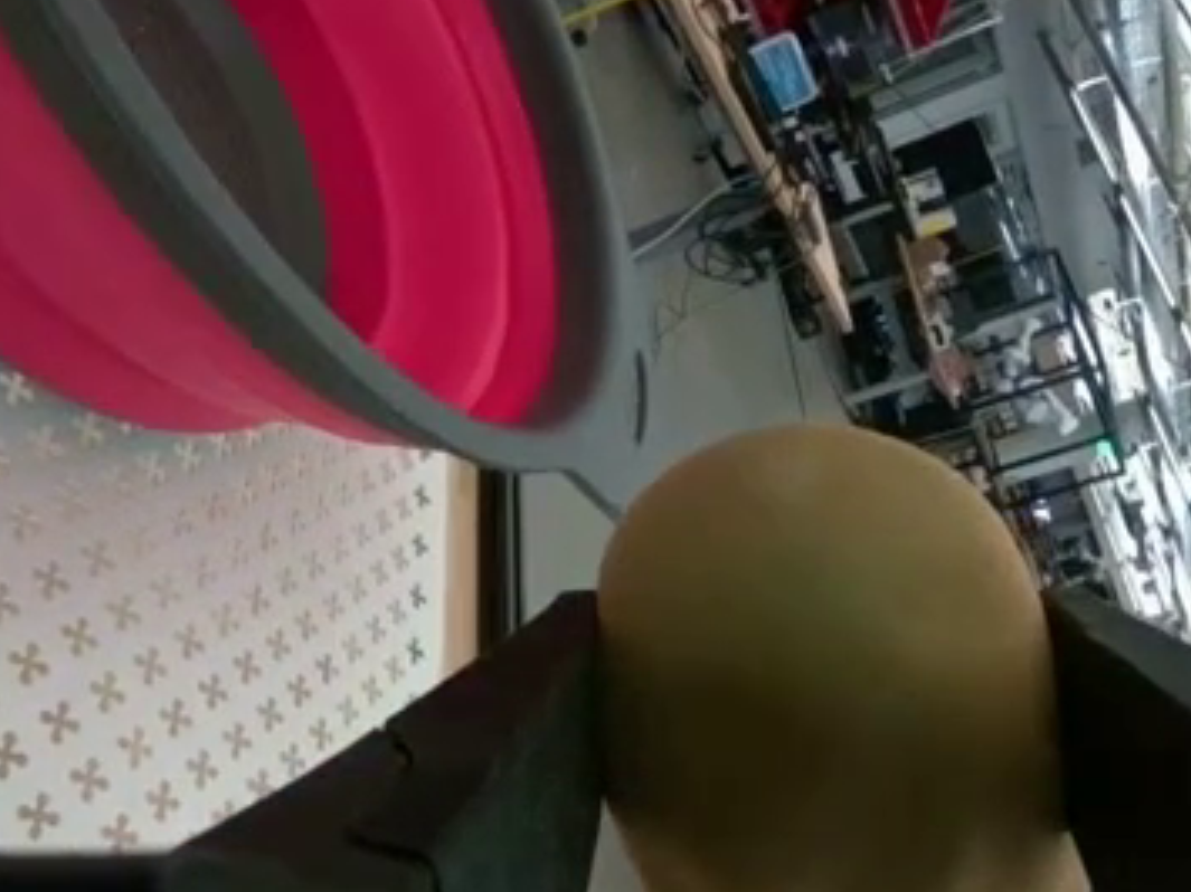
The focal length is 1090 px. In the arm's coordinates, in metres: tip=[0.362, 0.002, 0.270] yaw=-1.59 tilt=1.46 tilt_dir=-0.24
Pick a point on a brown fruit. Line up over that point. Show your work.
Brown fruit: pixel (830, 715)
Where the gripper would land: (820, 633)
Error right in the picture ≈ -0.007 m
Error up in the picture ≈ -0.017 m
Picture right, in the arm's axes = (cos(yaw), sin(yaw)) = (cos(-1.59), sin(-1.59)) = (-0.019, -1.000)
Picture up, in the arm's axes = (-sin(yaw), cos(yaw)) = (1.000, -0.019)
Move = error right · picture right + error up · picture up = -0.007 · (-0.019, -1.000) + (-0.017) · (1.000, -0.019) = (-0.017, 0.007) m
Goal = tip + move = (0.362, 0.002) + (-0.017, 0.007) = (0.345, 0.009) m
Distance to move = √((-0.017)² + 0.007²) = 0.018 m
Lined up already (within 0.02 m)? 0.018 < 0.02, so yes
